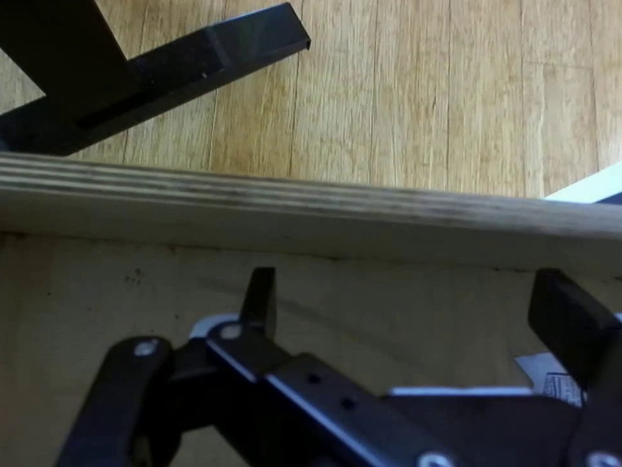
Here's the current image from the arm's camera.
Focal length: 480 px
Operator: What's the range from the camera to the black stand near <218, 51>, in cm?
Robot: 71.9 cm
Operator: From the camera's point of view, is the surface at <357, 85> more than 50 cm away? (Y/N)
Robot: Y
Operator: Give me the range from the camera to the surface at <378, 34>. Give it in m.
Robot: 0.868 m
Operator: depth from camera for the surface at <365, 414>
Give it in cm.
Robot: 8.1 cm
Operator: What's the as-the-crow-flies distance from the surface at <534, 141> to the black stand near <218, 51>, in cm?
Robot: 56.8 cm
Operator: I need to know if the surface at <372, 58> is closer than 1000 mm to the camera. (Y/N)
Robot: Y
